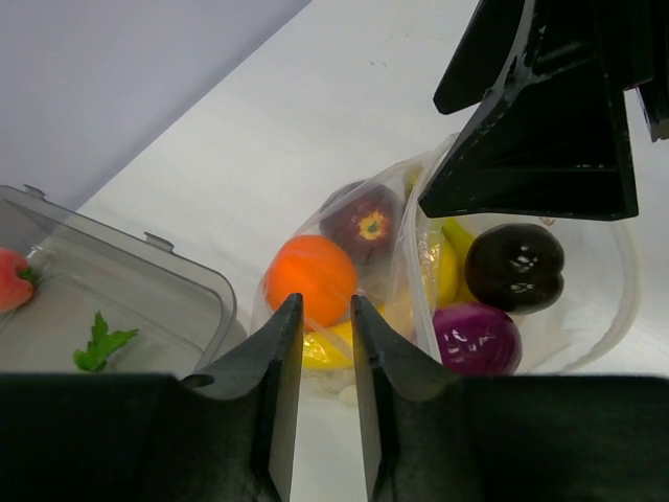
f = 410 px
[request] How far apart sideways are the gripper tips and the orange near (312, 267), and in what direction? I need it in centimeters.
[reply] Looks like 1.7 centimeters to the left.
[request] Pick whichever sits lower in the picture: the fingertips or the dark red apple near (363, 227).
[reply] The fingertips are lower in the picture.
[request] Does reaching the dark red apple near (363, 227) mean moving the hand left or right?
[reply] Pretty sure it's right.
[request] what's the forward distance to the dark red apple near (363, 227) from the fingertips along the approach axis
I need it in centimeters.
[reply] Around 14.6 centimeters forward.
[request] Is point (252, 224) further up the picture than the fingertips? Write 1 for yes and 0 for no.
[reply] 1.
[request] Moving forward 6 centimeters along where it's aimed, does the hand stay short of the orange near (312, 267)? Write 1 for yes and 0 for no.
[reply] 1
